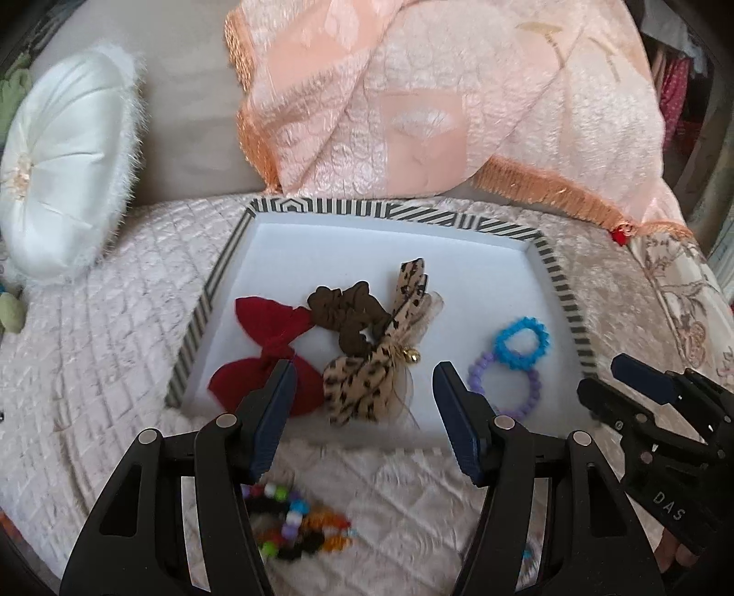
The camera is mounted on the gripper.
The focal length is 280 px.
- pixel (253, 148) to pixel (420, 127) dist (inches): 7.9
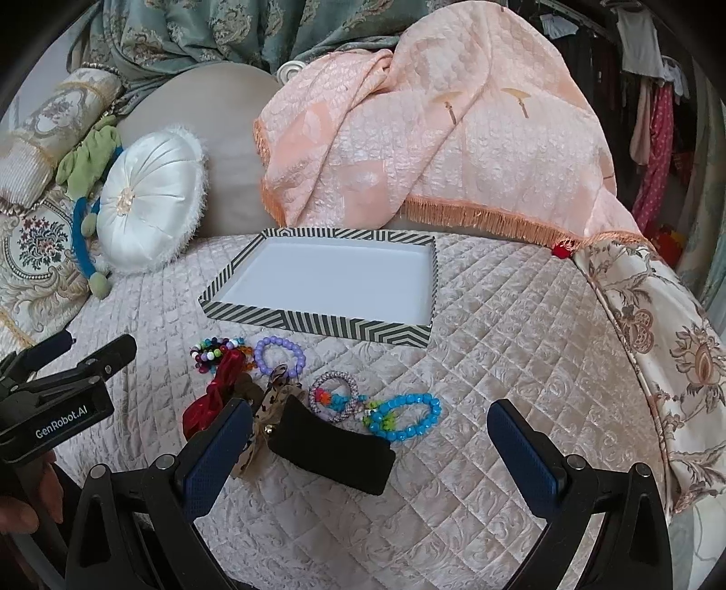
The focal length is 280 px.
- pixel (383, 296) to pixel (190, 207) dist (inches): 18.7
